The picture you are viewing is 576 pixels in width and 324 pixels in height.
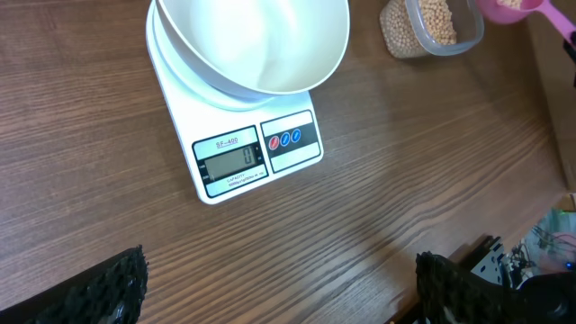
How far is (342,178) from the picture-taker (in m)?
0.372

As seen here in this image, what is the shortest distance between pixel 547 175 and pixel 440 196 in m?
0.414

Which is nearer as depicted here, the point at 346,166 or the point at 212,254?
the point at 212,254

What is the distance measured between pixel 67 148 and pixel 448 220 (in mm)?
512

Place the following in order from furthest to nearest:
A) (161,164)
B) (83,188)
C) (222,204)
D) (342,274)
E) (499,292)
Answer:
(342,274) > (222,204) > (161,164) > (83,188) > (499,292)

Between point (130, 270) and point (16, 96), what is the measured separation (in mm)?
228

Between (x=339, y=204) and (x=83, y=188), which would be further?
(x=339, y=204)

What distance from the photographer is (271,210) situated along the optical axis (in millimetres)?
319

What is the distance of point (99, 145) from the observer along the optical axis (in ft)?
0.807

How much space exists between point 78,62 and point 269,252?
0.819ft

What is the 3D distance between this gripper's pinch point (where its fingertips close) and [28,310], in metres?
0.063

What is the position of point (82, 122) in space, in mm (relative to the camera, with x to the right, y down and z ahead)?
(-173, -34, 242)

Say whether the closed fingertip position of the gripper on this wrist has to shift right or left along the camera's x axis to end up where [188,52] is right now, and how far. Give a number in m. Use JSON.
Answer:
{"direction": "left", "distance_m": 0.067}

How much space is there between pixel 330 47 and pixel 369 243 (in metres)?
0.252

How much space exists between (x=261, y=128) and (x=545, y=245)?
2600mm

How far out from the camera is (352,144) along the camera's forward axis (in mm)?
386

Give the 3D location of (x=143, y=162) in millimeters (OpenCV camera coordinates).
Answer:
(-131, 0, 262)

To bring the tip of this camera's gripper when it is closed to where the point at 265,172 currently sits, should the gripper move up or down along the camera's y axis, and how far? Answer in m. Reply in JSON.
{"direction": "up", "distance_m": 0.024}

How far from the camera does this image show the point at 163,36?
9.56 inches

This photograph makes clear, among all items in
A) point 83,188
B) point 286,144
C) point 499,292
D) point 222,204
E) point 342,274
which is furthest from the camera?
point 342,274

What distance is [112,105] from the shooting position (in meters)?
0.254

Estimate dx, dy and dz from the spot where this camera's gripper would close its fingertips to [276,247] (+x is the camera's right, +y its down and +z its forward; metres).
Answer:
(-0.012, 0.058, 0.223)

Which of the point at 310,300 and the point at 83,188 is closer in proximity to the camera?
the point at 83,188

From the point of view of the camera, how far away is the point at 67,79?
239 mm

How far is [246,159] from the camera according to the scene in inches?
11.45

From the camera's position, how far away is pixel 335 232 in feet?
1.177

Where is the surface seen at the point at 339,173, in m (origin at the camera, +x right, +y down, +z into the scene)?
(0.065, 0.013, 0.370)
